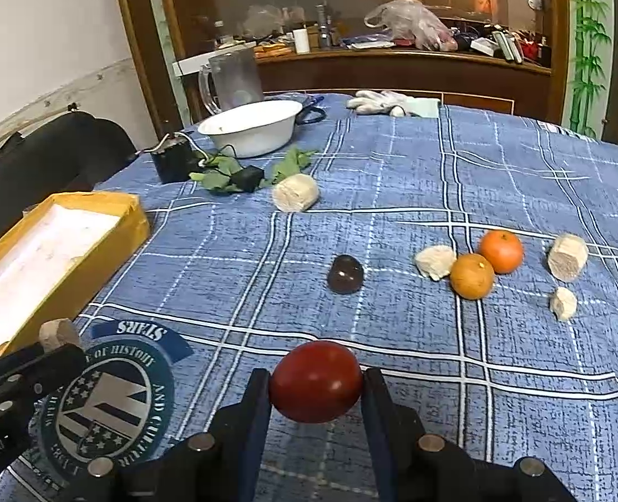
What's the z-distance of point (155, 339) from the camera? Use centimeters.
22.7 cm

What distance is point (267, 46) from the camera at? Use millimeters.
905 mm

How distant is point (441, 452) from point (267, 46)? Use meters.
1.090 m

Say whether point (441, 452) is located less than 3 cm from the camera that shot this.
No

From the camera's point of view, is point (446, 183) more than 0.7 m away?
No

